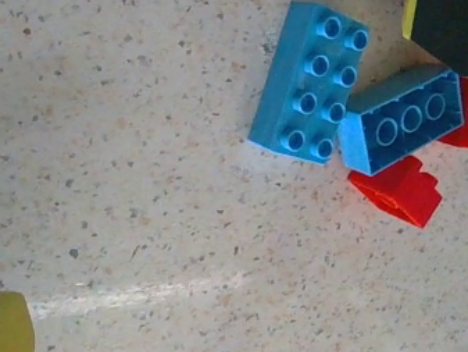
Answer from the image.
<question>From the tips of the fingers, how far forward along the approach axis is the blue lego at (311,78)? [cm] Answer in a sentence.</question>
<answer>Along the gripper's pointing direction, the blue lego at (311,78) lies ahead of the fingertips by 14.2 cm.</answer>
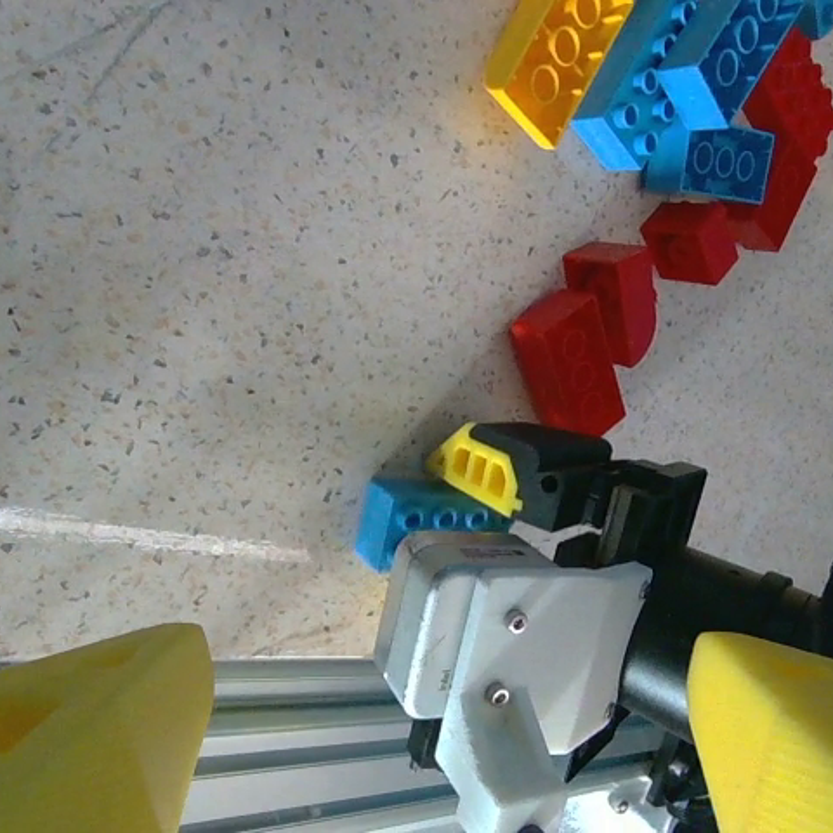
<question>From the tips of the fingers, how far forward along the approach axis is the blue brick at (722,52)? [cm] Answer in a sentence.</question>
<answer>Along the gripper's pointing direction, the blue brick at (722,52) lies ahead of the fingertips by 22.3 cm.</answer>
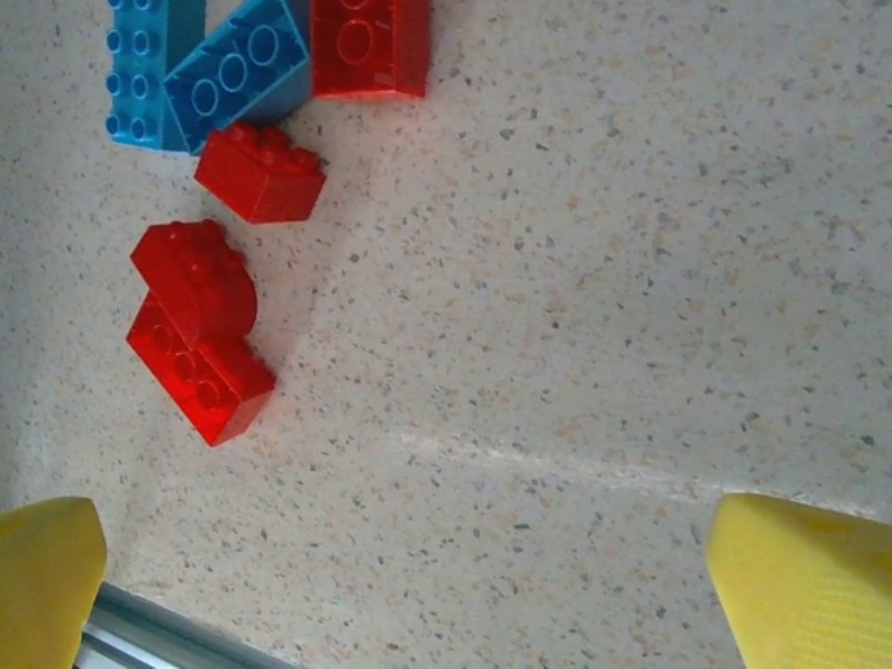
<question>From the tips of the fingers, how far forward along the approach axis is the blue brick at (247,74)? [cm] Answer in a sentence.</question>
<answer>Along the gripper's pointing direction, the blue brick at (247,74) lies ahead of the fingertips by 15.2 cm.</answer>
